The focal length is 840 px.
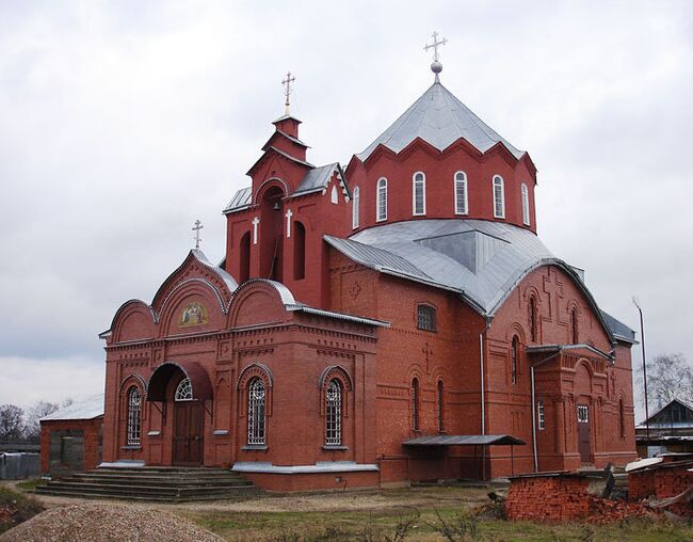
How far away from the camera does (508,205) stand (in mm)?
29719

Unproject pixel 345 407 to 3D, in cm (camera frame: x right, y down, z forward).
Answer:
(-1, 340, 2112)

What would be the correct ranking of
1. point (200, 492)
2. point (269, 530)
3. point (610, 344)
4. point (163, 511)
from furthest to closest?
point (610, 344) → point (200, 492) → point (269, 530) → point (163, 511)

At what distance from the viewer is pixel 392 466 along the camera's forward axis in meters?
22.2

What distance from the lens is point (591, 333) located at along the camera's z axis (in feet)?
101

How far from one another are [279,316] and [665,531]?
1061 cm

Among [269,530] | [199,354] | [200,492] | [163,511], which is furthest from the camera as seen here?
[199,354]

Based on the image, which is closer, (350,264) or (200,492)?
(200,492)

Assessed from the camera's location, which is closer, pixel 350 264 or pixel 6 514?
pixel 6 514

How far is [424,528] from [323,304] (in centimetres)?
1086

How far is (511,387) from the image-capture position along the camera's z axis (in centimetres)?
2558

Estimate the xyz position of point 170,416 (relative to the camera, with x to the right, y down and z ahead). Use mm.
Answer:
(-4721, 3894, 22609)

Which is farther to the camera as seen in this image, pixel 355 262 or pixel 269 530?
pixel 355 262

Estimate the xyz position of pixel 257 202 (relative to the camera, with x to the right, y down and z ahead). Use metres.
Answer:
(-2.62, -2.03, 24.91)

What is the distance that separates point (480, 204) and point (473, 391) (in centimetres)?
731

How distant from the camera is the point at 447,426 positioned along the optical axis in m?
24.3

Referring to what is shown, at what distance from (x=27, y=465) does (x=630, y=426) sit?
22.5m

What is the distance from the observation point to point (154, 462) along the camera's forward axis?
74.5 ft

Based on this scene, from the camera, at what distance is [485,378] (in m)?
24.5

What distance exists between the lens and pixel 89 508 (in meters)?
8.49

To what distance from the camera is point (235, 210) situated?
25453 mm

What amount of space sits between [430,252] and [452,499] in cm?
984

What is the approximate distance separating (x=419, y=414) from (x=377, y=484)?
2.74 metres
